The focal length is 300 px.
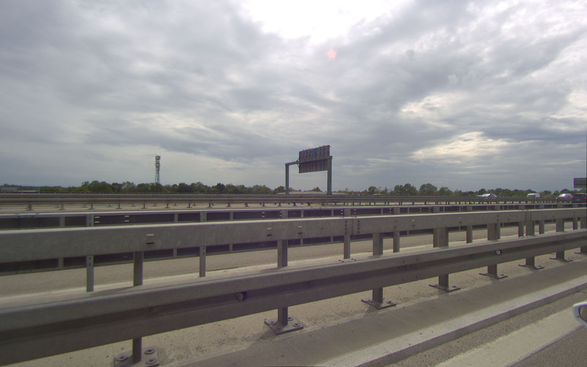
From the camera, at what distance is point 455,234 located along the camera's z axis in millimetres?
10204

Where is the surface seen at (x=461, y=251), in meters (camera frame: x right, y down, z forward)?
(2.18, 0.82, 3.94)

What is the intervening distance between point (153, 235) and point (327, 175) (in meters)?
41.8

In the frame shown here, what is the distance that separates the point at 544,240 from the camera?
5342 mm

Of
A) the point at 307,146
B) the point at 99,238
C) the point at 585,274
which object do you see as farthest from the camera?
the point at 307,146

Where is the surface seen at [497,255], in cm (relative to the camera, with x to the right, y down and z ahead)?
(295, 98, 440)

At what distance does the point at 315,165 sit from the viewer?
53.7 metres

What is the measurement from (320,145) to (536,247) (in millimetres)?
48037

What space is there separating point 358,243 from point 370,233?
4761mm

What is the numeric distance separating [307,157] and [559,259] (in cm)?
4917

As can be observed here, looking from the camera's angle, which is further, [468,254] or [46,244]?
[46,244]

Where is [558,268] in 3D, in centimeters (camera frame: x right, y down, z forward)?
(476, 144, 546)

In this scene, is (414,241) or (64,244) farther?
(414,241)

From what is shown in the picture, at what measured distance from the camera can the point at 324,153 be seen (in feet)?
169

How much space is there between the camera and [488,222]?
5.01 m

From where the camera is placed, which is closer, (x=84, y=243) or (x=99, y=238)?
(x=84, y=243)

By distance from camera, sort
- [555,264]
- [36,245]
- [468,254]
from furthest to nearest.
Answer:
[36,245]
[555,264]
[468,254]

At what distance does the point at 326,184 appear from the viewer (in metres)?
49.5

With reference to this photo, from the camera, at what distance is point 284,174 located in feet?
204

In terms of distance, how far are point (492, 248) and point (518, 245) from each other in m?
0.80

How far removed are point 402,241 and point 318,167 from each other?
44481mm

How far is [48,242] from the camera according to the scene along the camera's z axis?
766 centimetres

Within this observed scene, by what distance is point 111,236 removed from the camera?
871cm
